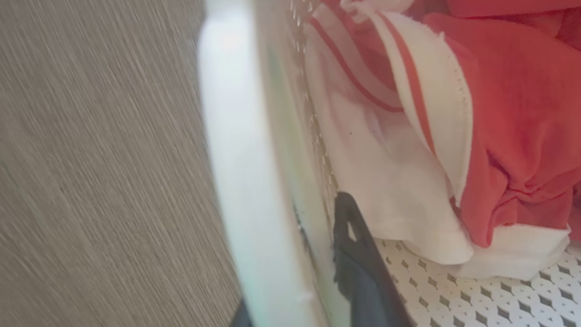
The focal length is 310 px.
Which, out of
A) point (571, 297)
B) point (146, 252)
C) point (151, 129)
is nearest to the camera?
point (571, 297)

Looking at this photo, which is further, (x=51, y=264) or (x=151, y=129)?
(x=51, y=264)

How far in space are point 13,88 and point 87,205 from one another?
0.288ft

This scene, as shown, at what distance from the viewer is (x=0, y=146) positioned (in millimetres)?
225

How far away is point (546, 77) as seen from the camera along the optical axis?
0.12 m

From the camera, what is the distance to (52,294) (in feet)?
0.84

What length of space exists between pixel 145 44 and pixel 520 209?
0.787 ft

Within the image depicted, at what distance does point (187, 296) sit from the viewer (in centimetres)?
25.8

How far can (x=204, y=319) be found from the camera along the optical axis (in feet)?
0.87

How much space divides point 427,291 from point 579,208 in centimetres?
10.0

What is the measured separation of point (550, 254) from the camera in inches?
5.81

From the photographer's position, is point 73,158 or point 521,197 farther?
point 73,158

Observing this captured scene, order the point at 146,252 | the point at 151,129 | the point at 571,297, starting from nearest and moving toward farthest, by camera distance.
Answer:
the point at 571,297, the point at 151,129, the point at 146,252

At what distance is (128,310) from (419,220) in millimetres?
241

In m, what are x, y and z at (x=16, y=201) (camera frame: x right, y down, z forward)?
(-0.192, 0.027, 0.236)

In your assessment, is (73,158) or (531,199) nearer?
(531,199)

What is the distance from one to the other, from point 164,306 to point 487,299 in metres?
0.23

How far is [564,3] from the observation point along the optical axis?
0.375 feet

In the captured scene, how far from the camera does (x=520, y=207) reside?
0.479 ft

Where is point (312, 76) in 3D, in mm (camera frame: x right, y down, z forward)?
(10, -41, 144)

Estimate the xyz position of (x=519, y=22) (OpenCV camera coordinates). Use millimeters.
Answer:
(98, -61, 120)

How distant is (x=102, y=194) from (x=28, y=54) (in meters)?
0.10

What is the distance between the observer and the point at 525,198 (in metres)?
0.14
